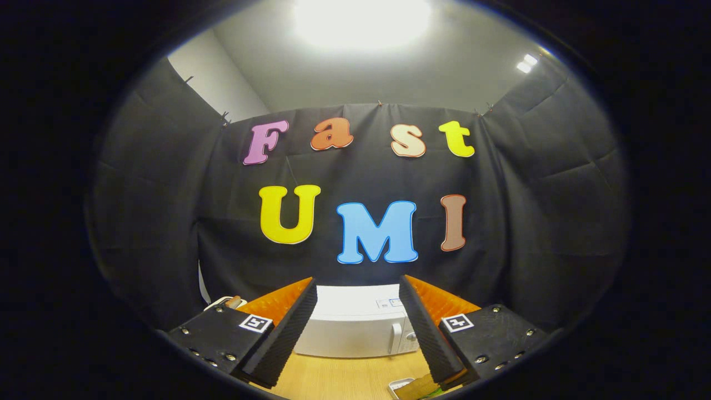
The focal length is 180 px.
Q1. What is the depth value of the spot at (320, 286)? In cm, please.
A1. 66.7 centimeters

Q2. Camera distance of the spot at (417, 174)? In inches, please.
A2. 32.6 inches

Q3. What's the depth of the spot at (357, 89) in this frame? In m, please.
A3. 1.791 meters

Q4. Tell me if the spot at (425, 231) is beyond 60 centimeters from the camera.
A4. yes

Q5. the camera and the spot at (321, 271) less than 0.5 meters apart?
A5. no

